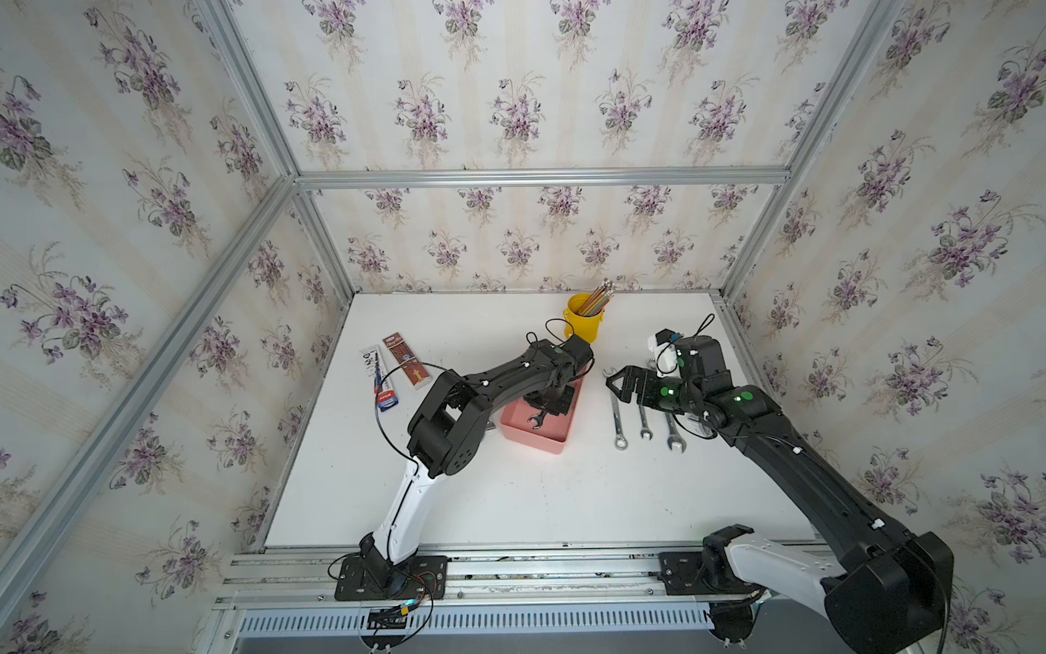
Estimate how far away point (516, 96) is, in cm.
86.0
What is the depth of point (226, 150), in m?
0.767
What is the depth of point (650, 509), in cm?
83.9
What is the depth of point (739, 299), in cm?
122.8
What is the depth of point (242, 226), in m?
0.801
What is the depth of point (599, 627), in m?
0.703
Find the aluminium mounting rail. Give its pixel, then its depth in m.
(251, 579), 0.759 m
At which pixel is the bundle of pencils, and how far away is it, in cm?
(602, 292), 101.0 cm
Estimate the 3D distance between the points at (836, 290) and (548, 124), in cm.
73.6
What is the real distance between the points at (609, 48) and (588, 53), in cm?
4.3
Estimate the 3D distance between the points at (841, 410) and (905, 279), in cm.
30.4
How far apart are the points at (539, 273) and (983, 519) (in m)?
1.006
